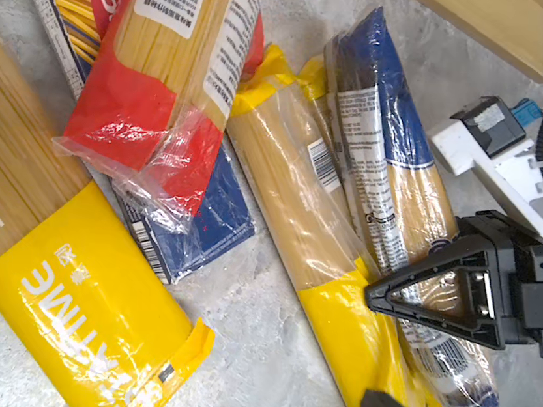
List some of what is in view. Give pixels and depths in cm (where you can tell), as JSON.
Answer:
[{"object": "blue-ended clear pack", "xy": [376, 135]}, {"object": "yellow pack", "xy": [95, 308], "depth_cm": 22.2}]

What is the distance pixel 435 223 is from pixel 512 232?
0.04 metres

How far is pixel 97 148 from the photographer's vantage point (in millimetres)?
199

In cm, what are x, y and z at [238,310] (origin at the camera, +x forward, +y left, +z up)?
(31.8, 2.6, -7.0)

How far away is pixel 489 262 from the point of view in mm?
328

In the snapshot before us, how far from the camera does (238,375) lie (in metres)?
0.32

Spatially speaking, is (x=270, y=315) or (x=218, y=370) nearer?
(x=218, y=370)

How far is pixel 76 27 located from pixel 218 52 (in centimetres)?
8.0

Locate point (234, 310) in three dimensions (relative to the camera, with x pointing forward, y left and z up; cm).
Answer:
(31.6, 2.9, -7.0)

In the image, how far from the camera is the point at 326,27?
0.38 metres

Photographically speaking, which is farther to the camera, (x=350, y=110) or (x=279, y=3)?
(x=279, y=3)

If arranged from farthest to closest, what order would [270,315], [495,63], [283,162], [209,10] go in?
[495,63]
[270,315]
[283,162]
[209,10]

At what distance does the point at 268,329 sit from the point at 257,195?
0.309 ft

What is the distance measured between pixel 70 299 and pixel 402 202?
0.23 metres

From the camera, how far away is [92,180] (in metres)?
0.23

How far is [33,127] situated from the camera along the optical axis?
20.1 cm

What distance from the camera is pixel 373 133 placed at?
1.021 feet

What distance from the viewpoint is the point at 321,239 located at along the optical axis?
325 millimetres
